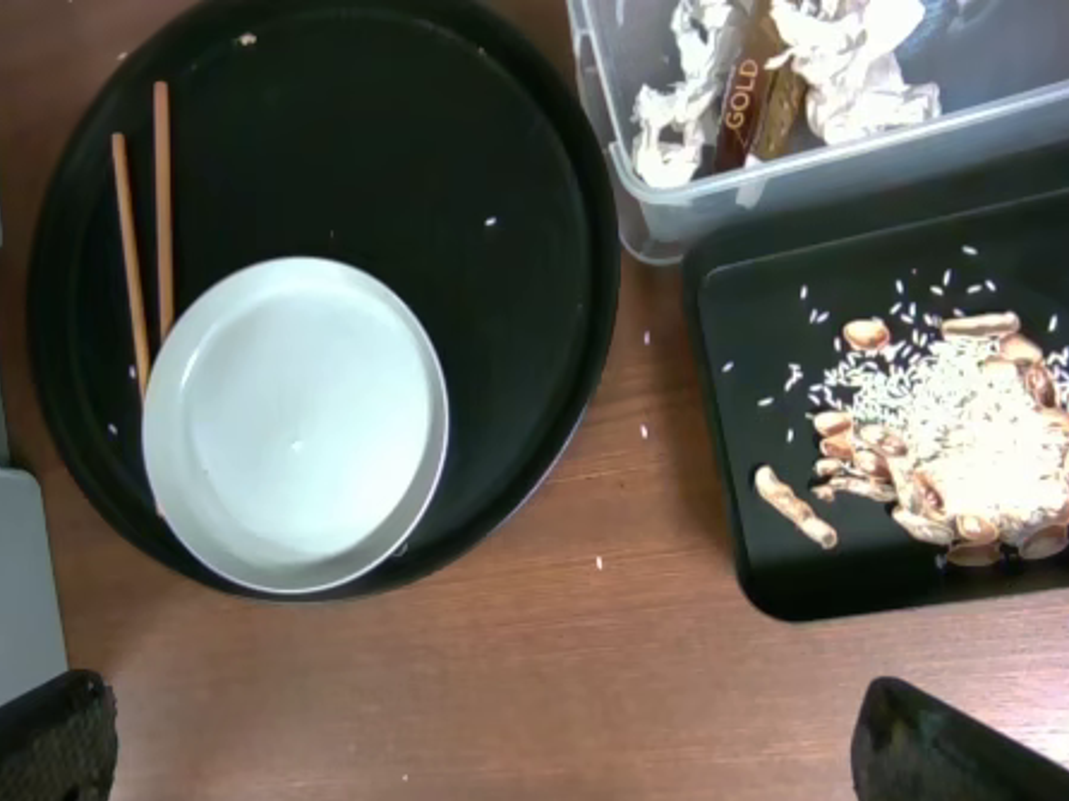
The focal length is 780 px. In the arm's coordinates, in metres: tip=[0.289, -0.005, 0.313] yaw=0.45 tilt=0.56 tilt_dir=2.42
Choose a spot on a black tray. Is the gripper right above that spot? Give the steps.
Black tray: pixel (772, 552)
Spot straight below the gripper: (624, 545)
Offset right in the image ≈ 0.074 m
Offset up in the image ≈ -0.001 m
Image right, in the arm's axes = (cos(yaw), sin(yaw)) = (cos(0.45), sin(0.45)) = (0.900, 0.435)
Image up, in the arm's axes = (-sin(yaw), cos(yaw)) = (-0.435, 0.900)
Move = offset right × image right + offset up × image up = 0.074 × (0.900, 0.435) + (-0.001) × (-0.435, 0.900) = (0.067, 0.031) m
Goal = tip + move = (0.289, -0.005) + (0.067, 0.031) = (0.356, 0.026) m
Length of the move = √(0.067² + 0.031²) = 0.074 m
Lined up (within 0.02 m)? 0.074 ≥ 0.02, so no
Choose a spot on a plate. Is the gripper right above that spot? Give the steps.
Plate: pixel (296, 420)
Spot straight below the gripper: (624, 545)
Offset right in the image ≈ -0.187 m
Offset up in the image ≈ 0.067 m
Image right, in the arm's axes = (cos(yaw), sin(yaw)) = (cos(0.45), sin(0.45)) = (0.900, 0.435)
Image up, in the arm's axes = (-sin(yaw), cos(yaw)) = (-0.435, 0.900)
Move = offset right × image right + offset up × image up = -0.187 × (0.900, 0.435) + 0.067 × (-0.435, 0.900) = (-0.197, -0.021) m
Goal = tip + move = (0.289, -0.005) + (-0.197, -0.021) = (0.092, -0.026) m
Length of the move = √((-0.197)² + (-0.021)²) = 0.198 m
Lined up (within 0.02 m)? 0.198 ≥ 0.02, so no
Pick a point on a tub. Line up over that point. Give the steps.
Tub: pixel (1063, 133)
Spot straight below the gripper: (624, 545)
Offset right in the image ≈ 0.202 m
Offset up in the image ≈ 0.196 m
Image right, in the arm's axes = (cos(yaw), sin(yaw)) = (cos(0.45), sin(0.45)) = (0.900, 0.435)
Image up, in the arm's axes = (-sin(yaw), cos(yaw)) = (-0.435, 0.900)
Move = offset right × image right + offset up × image up = 0.202 × (0.900, 0.435) + 0.196 × (-0.435, 0.900) = (0.097, 0.264) m
Goal = tip + move = (0.289, -0.005) + (0.097, 0.264) = (0.386, 0.259) m
Length of the move = √(0.097² + 0.264²) = 0.281 m
Lined up before moving (within 0.02 m)? 0.281 ≥ 0.02, so no
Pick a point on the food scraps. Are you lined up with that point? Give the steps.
Food scraps: pixel (967, 432)
Spot straight below the gripper: (624, 545)
Offset right in the image ≈ 0.162 m
Offset up in the image ≈ 0.058 m
Image right, in the arm's axes = (cos(yaw), sin(yaw)) = (cos(0.45), sin(0.45)) = (0.900, 0.435)
Image up, in the arm's axes = (-sin(yaw), cos(yaw)) = (-0.435, 0.900)
Move = offset right × image right + offset up × image up = 0.162 × (0.900, 0.435) + 0.058 × (-0.435, 0.900) = (0.121, 0.123) m
Goal = tip + move = (0.289, -0.005) + (0.121, 0.123) = (0.410, 0.118) m
Length of the move = √(0.121² + 0.123²) = 0.173 m
Lined up (within 0.02 m)? 0.173 ≥ 0.02, so no
